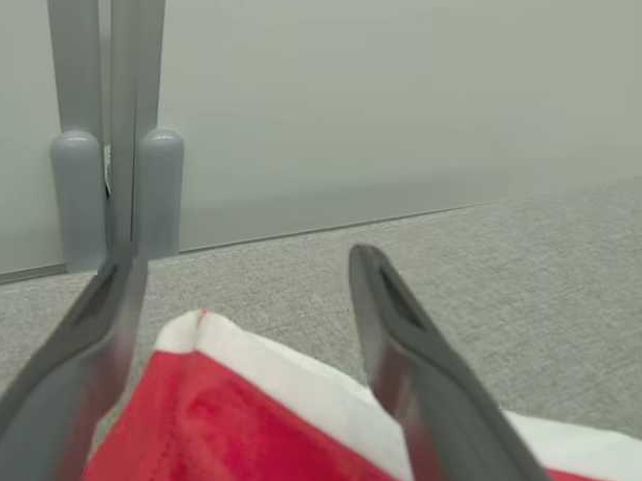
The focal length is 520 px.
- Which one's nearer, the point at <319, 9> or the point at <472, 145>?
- the point at <319, 9>
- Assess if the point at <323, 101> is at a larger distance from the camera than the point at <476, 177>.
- no
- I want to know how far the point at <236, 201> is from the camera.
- around 19.9 in
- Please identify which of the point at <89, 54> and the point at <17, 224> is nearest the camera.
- the point at <89, 54>
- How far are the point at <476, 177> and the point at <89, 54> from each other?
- around 18.4 in
